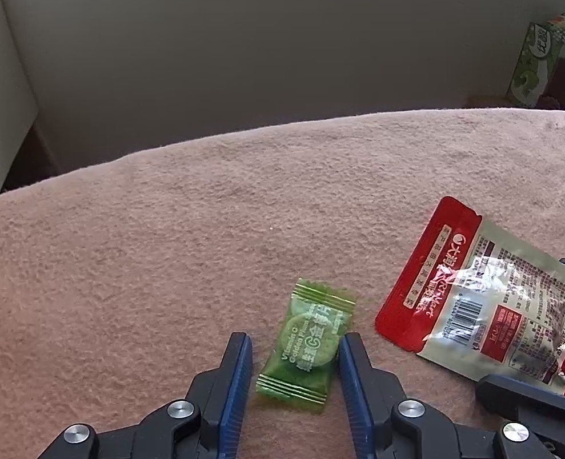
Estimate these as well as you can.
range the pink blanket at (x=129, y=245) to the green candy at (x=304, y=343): 3.7 inches
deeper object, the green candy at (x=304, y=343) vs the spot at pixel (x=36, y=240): The spot at pixel (x=36, y=240)
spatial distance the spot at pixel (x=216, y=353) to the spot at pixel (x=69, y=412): 2.6 inches
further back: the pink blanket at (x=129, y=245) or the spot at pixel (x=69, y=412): The pink blanket at (x=129, y=245)
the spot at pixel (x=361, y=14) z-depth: 22.4 inches
